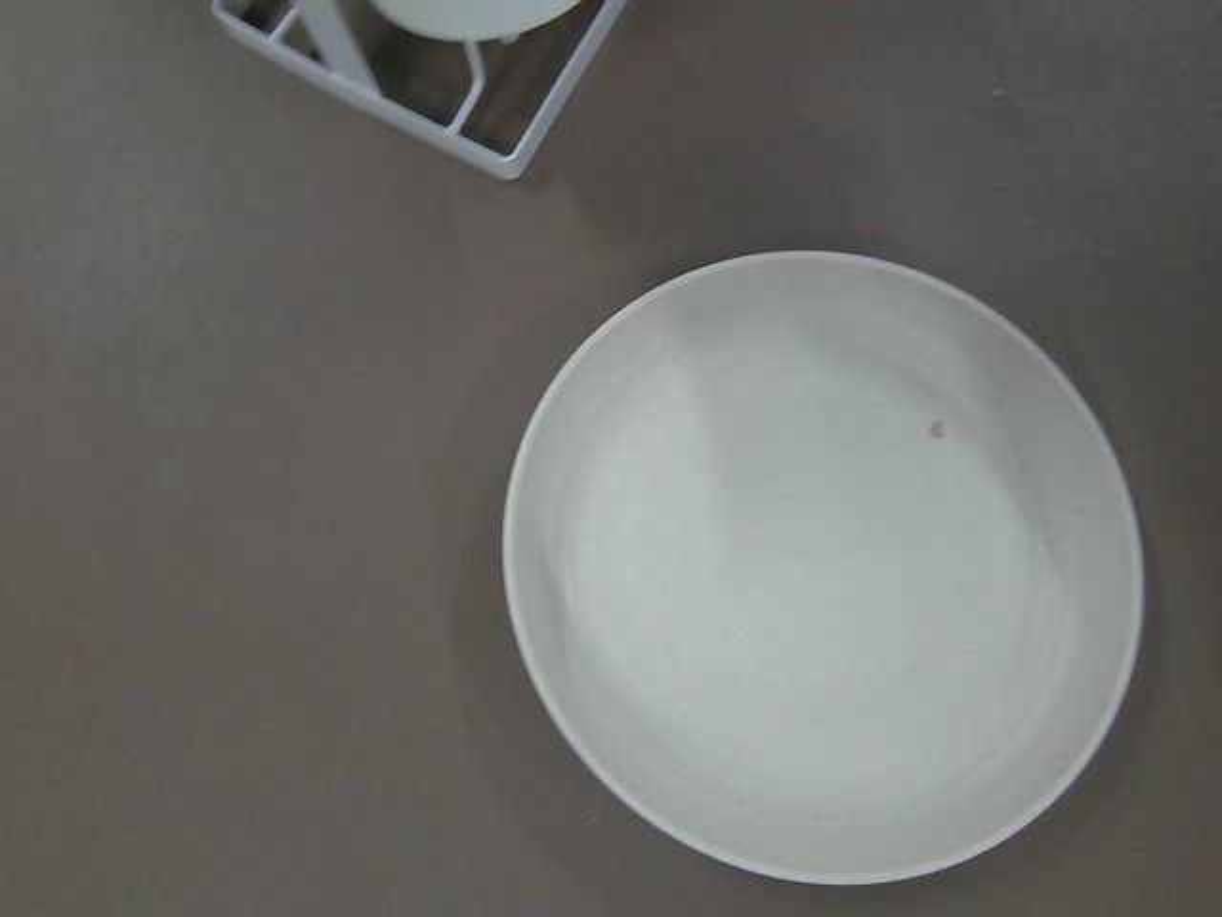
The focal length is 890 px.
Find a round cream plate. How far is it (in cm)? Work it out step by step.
Position in the image: (825, 549)
Endpoints: (505, 568), (1140, 568)
Size in pixels = 1140 - 505 = 635 px
Real size ≈ 19.8 cm
Distance = focal length × real size / size in pixels = 890 × 19.8 / 635 = 27.8 cm
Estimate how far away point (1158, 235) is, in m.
0.32
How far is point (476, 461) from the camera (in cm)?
31.2
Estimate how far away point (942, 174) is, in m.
0.33
